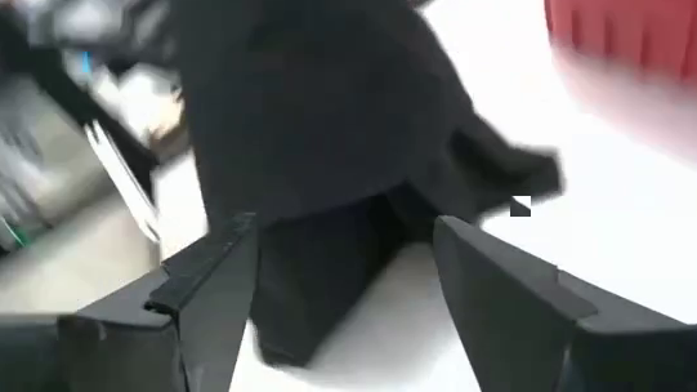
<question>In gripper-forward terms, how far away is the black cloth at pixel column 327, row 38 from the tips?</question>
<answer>86 millimetres in the pointing direction.</answer>
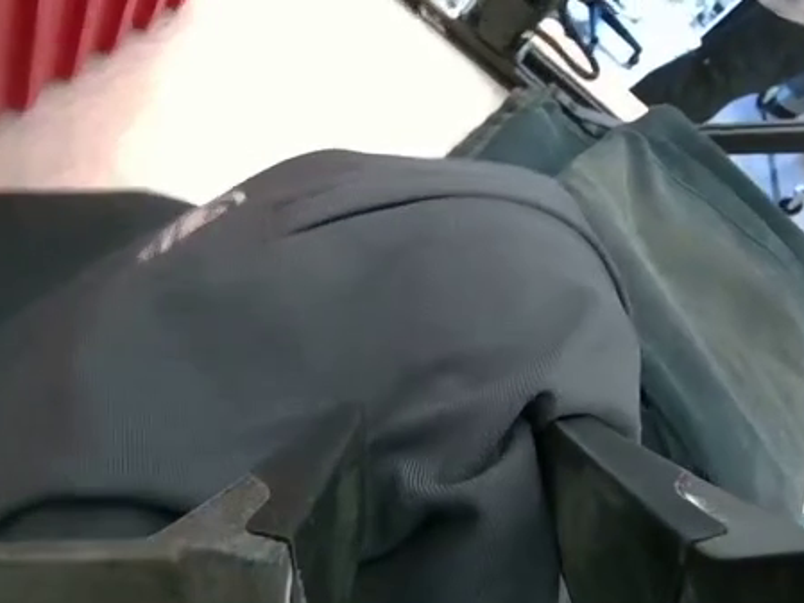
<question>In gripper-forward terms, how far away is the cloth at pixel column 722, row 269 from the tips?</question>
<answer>280 millimetres in the pointing direction.</answer>
